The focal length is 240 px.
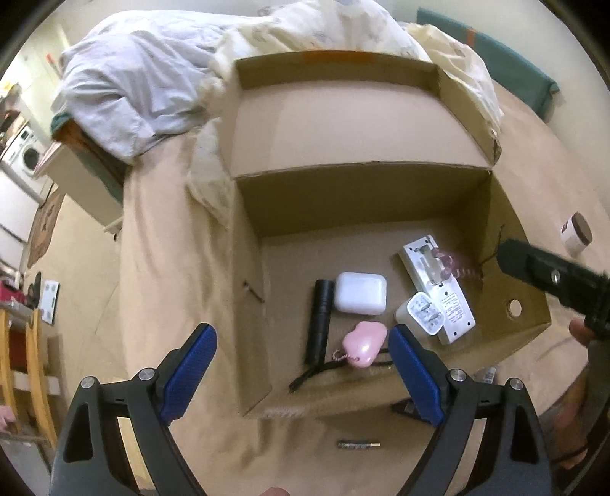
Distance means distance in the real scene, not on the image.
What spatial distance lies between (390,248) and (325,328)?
12.5 centimetres

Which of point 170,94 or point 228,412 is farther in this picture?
point 170,94

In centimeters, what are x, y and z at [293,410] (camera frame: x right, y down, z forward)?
(-0.5, 9.2, 12.2)

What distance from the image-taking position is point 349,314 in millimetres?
239

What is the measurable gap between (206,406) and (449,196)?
36.6 cm

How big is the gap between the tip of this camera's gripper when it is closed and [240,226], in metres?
0.103

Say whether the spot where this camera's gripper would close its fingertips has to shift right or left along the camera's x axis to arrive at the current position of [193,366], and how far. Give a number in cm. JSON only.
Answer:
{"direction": "left", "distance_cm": 4.5}

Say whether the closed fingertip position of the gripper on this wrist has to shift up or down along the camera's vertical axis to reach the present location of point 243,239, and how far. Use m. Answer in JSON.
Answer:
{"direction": "up", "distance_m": 0.052}

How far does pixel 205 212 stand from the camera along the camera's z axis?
0.983 feet

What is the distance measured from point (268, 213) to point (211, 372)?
0.593ft

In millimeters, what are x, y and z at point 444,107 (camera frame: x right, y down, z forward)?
(199, -212, 231)

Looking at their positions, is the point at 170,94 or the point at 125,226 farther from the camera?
the point at 170,94

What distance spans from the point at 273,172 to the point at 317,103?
0.119 meters

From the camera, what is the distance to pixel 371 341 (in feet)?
0.684

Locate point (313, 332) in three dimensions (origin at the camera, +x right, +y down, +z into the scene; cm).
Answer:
(1.1, 7.1, 22.0)

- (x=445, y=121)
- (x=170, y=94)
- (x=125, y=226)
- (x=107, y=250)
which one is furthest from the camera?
(x=107, y=250)

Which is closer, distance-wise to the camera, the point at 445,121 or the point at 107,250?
the point at 445,121

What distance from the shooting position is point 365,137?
199 mm

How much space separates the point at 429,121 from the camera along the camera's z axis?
0.214m

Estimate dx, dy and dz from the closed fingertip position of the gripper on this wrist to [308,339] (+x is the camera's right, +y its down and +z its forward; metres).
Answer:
(0.006, 0.043, 0.090)

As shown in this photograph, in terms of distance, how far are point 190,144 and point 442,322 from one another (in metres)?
0.486

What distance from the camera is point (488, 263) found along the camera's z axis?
225mm

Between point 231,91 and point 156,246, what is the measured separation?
0.223 meters

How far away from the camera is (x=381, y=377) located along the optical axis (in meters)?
0.205

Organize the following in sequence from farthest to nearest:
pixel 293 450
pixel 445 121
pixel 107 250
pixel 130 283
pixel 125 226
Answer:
pixel 107 250
pixel 125 226
pixel 130 283
pixel 445 121
pixel 293 450

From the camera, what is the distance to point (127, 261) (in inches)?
10.92

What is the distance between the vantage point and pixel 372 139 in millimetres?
199
